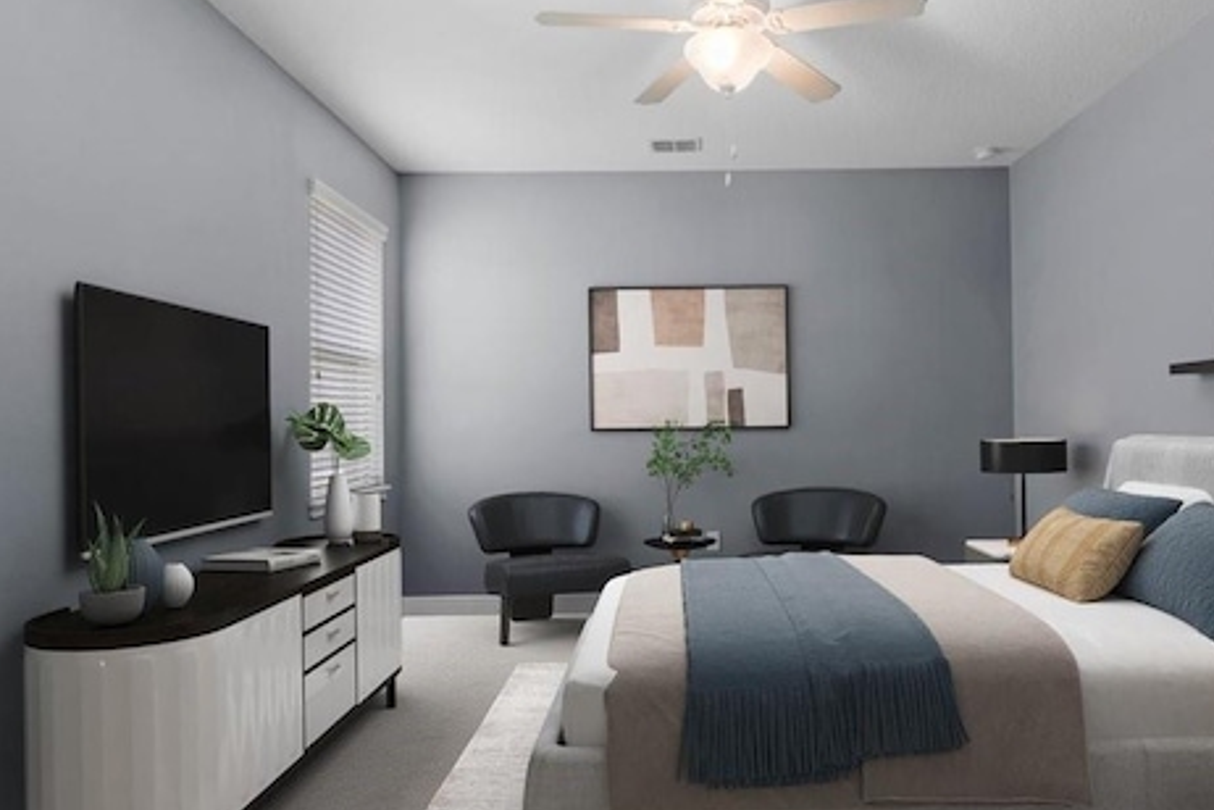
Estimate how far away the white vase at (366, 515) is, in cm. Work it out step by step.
Edges: (368, 489), (368, 535)
Actual size ~ 20.3 cm
Size in pixels = 535 - 489 = 46 px
Focal length ~ 1000 px
Distance = focal length * actual size / size in pixels = 1000 * 20.3 / 46 = 441.3 cm
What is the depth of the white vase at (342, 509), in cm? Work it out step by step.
Edges: (340, 468), (339, 543)
Actual size ~ 32.2 cm
Size in pixels = sqrt((340 - 339)**2 + (543 - 468)**2) = 75 px
Distance = focal length * actual size / size in pixels = 1000 * 32.2 / 75 = 429.3 cm
